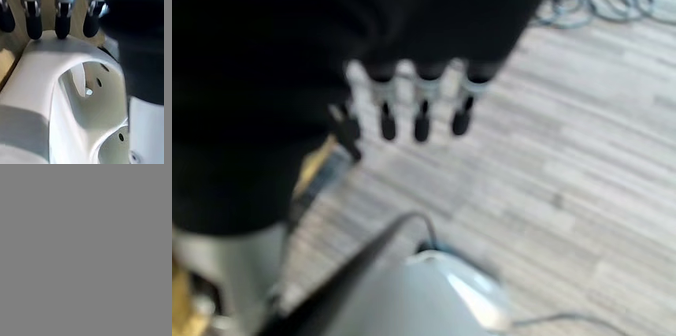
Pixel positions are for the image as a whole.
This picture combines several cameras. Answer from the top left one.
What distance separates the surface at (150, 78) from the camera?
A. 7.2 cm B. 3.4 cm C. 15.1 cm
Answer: A
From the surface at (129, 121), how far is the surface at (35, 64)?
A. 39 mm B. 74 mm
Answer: B
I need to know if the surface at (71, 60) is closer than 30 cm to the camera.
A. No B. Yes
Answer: B
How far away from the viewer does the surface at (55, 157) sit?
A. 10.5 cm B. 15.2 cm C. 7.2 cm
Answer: A
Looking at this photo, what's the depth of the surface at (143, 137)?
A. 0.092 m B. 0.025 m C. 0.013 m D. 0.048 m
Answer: A
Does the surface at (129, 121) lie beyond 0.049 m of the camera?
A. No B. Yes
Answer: B
